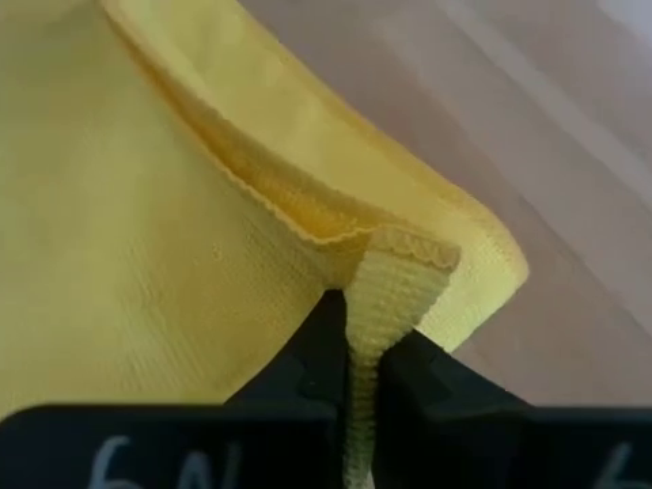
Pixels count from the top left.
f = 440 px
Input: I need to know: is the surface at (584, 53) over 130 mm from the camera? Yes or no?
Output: Yes.
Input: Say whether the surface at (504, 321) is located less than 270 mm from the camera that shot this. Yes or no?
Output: Yes.
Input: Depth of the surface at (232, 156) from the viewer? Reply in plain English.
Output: Its depth is about 144 mm.
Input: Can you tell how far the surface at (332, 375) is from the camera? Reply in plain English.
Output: The surface at (332, 375) sits about 67 mm away.
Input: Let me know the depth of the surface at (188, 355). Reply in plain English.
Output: Estimated at 124 mm.
